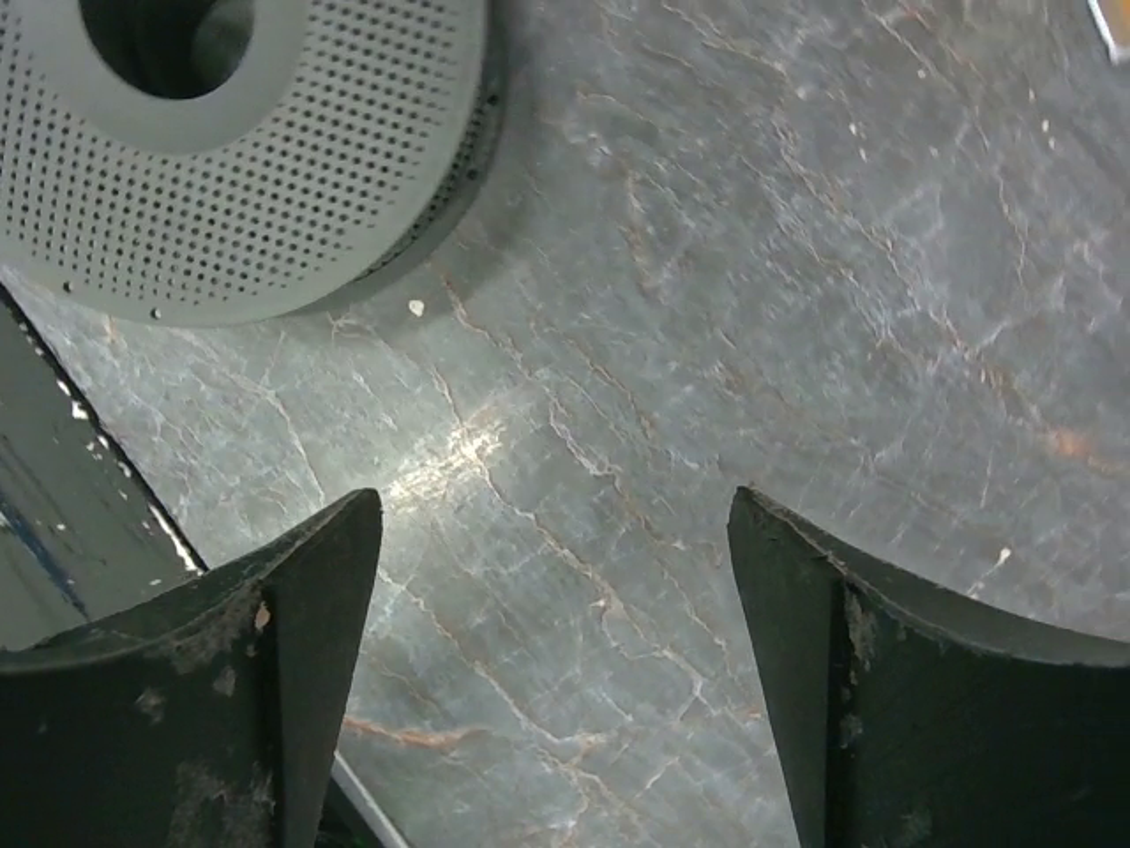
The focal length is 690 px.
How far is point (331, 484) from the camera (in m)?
0.312
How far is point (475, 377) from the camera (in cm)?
30.1
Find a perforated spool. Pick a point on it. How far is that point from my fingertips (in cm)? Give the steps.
Where the fingertips would meet: at (551, 509), depth ≈ 14.9 cm
Perforated spool: at (170, 221), depth ≈ 22.3 cm
Forward = object depth − fingertip depth = 22.3 − 14.9 = 7.4 cm
Right of the fingertips ≈ -12.5 cm
Down from the fingertips ≈ -8.5 cm
Distance = √(forward² + right² + down²) = √(7.4² + (-12.5)² + (-8.5)²) = 16.8 cm
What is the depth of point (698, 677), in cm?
33.0
